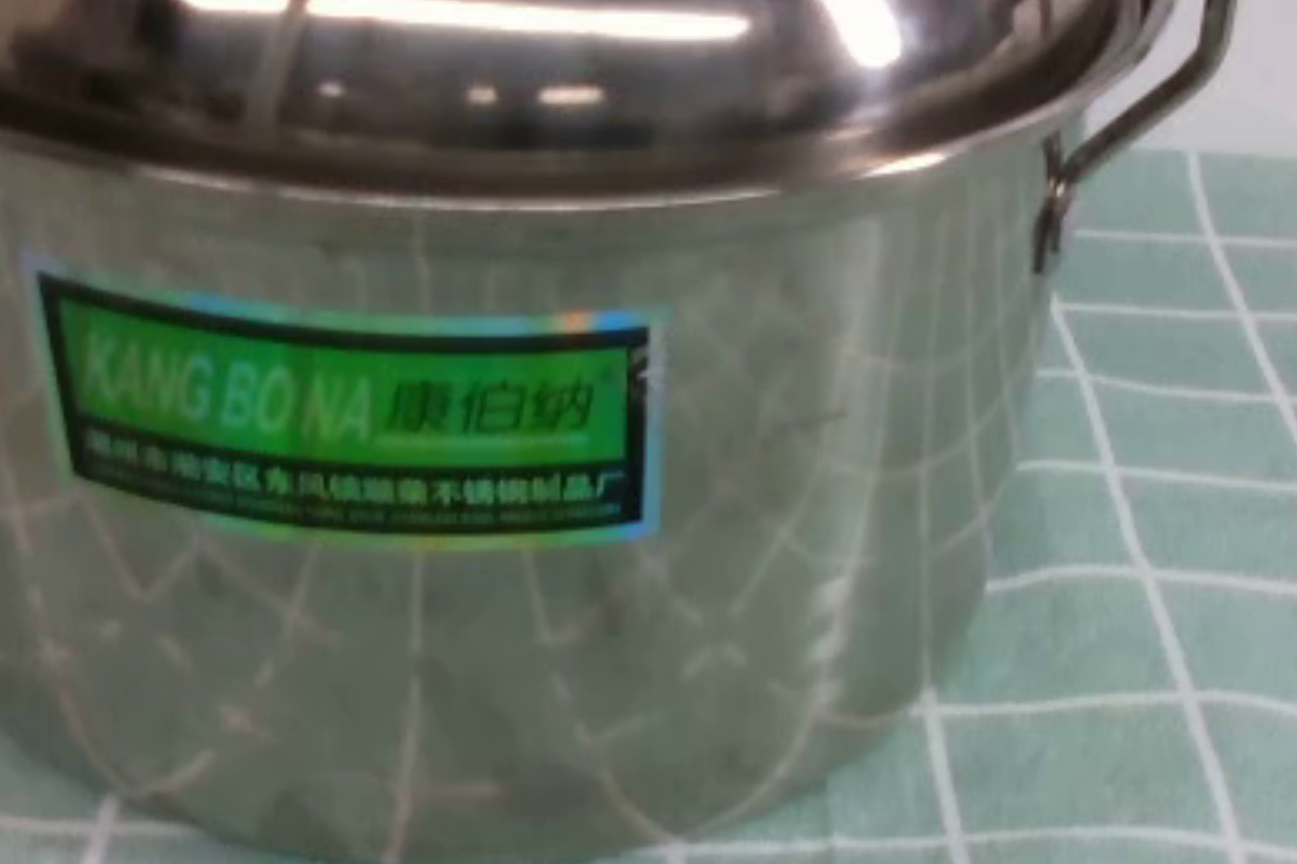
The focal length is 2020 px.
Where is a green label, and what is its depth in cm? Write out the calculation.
Location: (345, 408)
Edge pixels: (56, 393), (645, 437)
Apparent size = √((645 − 56)² + (437 − 393)²) = 591 px
Actual size ≈ 8.1 cm
Depth = focal length × actual size ÷ apparent size = 2020 × 8.1 ÷ 591 = 27.7 cm
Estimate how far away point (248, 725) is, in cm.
31.8
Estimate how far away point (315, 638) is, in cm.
30.3
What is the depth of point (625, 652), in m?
0.316
